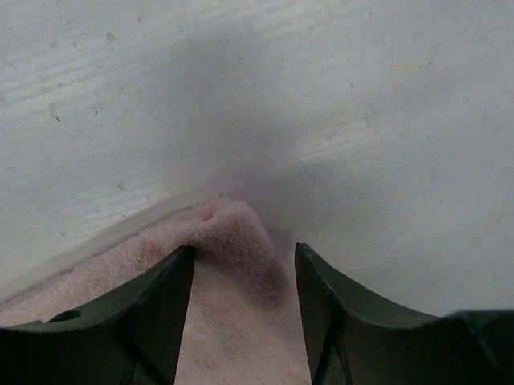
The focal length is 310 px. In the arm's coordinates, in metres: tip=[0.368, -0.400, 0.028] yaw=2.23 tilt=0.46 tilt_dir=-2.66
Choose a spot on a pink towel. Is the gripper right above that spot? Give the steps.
Pink towel: at (243, 334)
Going straight down, the gripper lands at: (244, 246)
Error right in the image ≈ -0.002 m
Error up in the image ≈ -0.057 m
Image right, in the arm's axes = (cos(yaw), sin(yaw)) = (cos(2.23), sin(2.23)) = (-0.612, 0.790)
Image up, in the arm's axes = (-sin(yaw), cos(yaw)) = (-0.790, -0.612)
Move = error right × image right + error up × image up = -0.002 × (-0.612, 0.790) + (-0.057) × (-0.790, -0.612) = (0.046, 0.033) m
New position = tip + move = (0.368, -0.400) + (0.046, 0.033) = (0.414, -0.367) m
Length of the move = √(0.046² + 0.033²) = 0.057 m
Lined up (within 0.02 m)? 0.057 ≥ 0.02, so no
